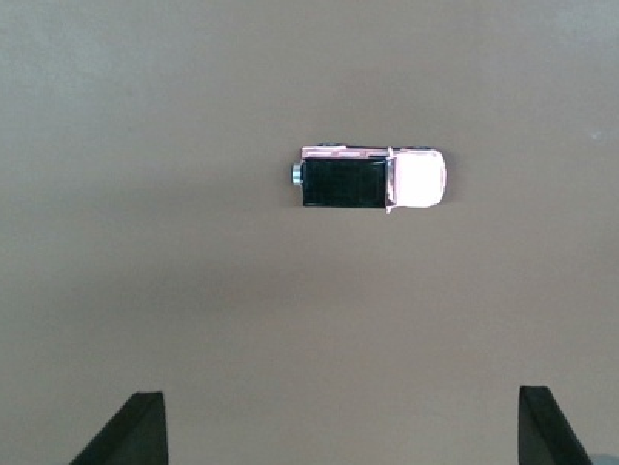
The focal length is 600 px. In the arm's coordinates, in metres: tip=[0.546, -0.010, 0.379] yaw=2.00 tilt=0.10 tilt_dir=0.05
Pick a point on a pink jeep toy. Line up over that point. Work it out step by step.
Pink jeep toy: pixel (371, 179)
Spot straight below the gripper: (386, 177)
Gap right in the picture ≈ -0.012 m
Gap up in the picture ≈ -0.001 m
Picture right, in the arm's axes = (cos(yaw), sin(yaw)) = (cos(2.00), sin(2.00)) = (-0.416, 0.909)
Picture up, in the arm's axes = (-sin(yaw), cos(yaw)) = (-0.909, -0.416)
Move = gap right · picture right + gap up · picture up = -0.012 · (-0.416, 0.909) + (-0.001) · (-0.909, -0.416) = (0.006, -0.010) m
New position = tip + move = (0.546, -0.010) + (0.006, -0.010) = (0.552, -0.020) m
Distance to move = √(0.006² + (-0.010)²) = 0.012 m
Lined up before moving (within 0.02 m)? 0.012 < 0.02, so yes
